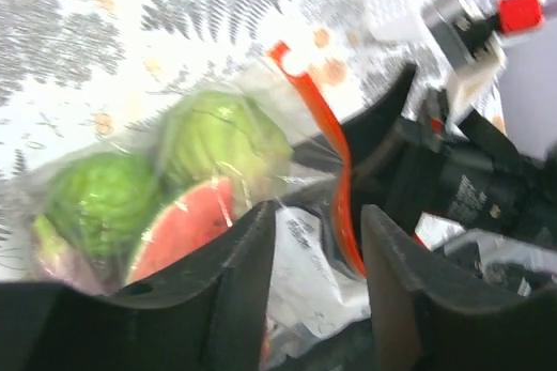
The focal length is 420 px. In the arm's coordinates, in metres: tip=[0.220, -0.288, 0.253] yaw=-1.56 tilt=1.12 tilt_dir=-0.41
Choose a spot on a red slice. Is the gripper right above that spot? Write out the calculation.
Red slice: at (195, 218)
Where the gripper would land: (183, 207)
Gap right in the image ≈ 0.007 m
Gap up in the image ≈ -0.007 m
Image right, in the arm's axes = (cos(yaw), sin(yaw)) = (cos(-1.56), sin(-1.56)) = (0.011, -1.000)
Image up, in the arm's axes = (-sin(yaw), cos(yaw)) = (1.000, 0.011)
Move = gap right · image right + gap up · image up = 0.007 · (0.011, -1.000) + (-0.007) · (1.000, 0.011) = (-0.007, -0.007) m
Goal = tip + move = (0.220, -0.288) + (-0.007, -0.007) = (0.213, -0.295) m
Distance to move = √((-0.007)² + (-0.007)²) = 0.010 m
Lined up (within 0.02 m)? 0.010 < 0.02, so yes
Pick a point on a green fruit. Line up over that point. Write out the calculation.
Green fruit: at (102, 199)
Where the gripper would land: (183, 207)
Gap right in the image ≈ -0.034 m
Gap up in the image ≈ 0.004 m
Image right, in the arm's axes = (cos(yaw), sin(yaw)) = (cos(-1.56), sin(-1.56)) = (0.011, -1.000)
Image up, in the arm's axes = (-sin(yaw), cos(yaw)) = (1.000, 0.011)
Move = gap right · image right + gap up · image up = -0.034 · (0.011, -1.000) + 0.004 · (1.000, 0.011) = (0.004, 0.034) m
Goal = tip + move = (0.220, -0.288) + (0.004, 0.034) = (0.224, -0.254) m
Distance to move = √(0.004² + 0.034²) = 0.034 m
Already lined up (within 0.02 m)? 0.034 ≥ 0.02, so no
